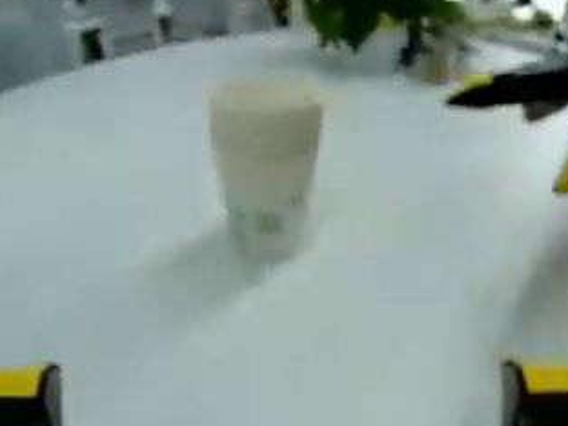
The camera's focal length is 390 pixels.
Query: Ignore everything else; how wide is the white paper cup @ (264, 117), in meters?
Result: Looks like 0.060 m.
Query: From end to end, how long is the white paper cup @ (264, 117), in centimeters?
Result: around 12.6 cm
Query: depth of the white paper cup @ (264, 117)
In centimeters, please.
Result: The camera is 20.8 cm from the white paper cup @ (264, 117).
